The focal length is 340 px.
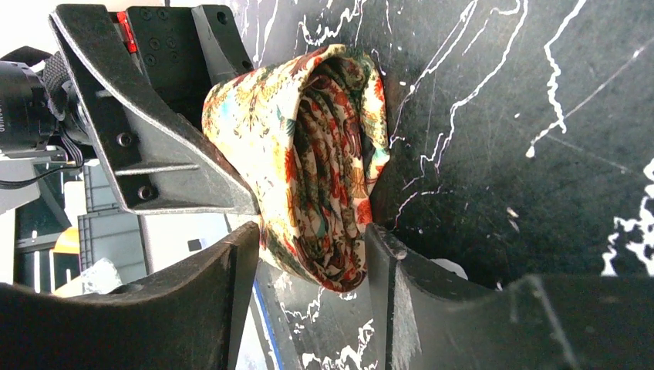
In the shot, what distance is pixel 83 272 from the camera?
1.998 metres

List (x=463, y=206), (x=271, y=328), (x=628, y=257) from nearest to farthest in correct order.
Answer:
(x=628, y=257) → (x=463, y=206) → (x=271, y=328)

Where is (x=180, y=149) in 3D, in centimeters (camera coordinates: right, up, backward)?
(-6.7, 1.8, -15.2)

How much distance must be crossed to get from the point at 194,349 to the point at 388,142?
100 millimetres

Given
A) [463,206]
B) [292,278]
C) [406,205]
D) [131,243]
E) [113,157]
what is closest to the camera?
[463,206]

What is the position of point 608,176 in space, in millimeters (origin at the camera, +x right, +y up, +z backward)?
(62, 3, -73)

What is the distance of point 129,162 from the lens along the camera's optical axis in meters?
0.160

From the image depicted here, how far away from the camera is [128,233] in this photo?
216.7cm

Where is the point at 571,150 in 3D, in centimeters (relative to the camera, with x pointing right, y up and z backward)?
(5.7, 0.9, -7.8)

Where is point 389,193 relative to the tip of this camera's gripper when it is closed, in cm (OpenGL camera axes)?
(3.4, 1.5, 0.9)

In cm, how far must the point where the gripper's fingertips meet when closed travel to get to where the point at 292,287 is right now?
13.1

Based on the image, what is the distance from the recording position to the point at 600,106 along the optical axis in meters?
0.072

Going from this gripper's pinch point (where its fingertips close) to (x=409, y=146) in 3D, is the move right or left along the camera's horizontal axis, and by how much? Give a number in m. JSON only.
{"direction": "right", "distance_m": 0.039}

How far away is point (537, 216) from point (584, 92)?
32mm

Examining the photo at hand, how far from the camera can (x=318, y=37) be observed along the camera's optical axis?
170 millimetres

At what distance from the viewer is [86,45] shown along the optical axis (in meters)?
0.143

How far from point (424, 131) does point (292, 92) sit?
0.157 feet

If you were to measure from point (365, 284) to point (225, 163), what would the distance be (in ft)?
0.270

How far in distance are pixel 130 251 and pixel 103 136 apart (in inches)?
92.13

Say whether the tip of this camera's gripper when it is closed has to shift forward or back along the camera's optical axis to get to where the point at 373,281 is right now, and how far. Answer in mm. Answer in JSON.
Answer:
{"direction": "back", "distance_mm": 59}

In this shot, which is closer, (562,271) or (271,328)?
(562,271)

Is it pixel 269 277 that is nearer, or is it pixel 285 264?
pixel 285 264

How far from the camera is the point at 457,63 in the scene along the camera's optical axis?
10.1cm

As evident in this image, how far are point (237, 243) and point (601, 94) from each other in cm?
10.6

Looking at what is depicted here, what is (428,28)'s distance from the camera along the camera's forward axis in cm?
10.9

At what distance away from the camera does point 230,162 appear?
14.7cm

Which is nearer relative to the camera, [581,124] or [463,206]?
[581,124]
